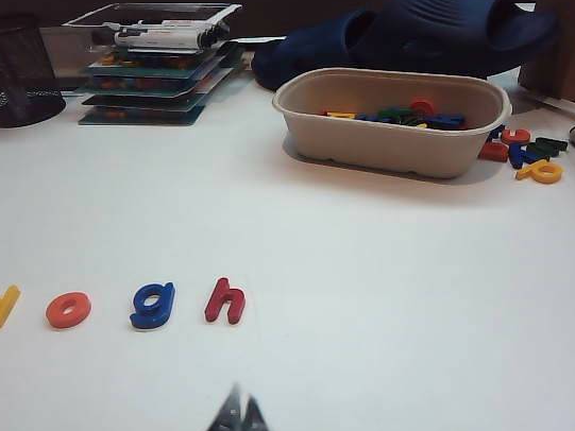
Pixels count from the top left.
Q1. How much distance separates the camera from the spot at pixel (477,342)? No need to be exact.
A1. Approx. 26 cm

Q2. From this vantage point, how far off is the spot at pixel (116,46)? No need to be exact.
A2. Approx. 54 cm

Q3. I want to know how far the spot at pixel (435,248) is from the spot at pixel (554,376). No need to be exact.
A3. Approx. 11 cm

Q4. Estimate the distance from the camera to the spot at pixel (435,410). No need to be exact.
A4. Approx. 22 cm

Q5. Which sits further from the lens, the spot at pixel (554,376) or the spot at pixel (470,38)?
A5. The spot at pixel (470,38)

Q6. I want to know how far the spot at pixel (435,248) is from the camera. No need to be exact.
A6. Approx. 32 cm

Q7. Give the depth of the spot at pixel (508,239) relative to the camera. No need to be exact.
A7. Approx. 32 cm

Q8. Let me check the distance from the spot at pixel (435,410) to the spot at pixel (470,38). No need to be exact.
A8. Approx. 34 cm

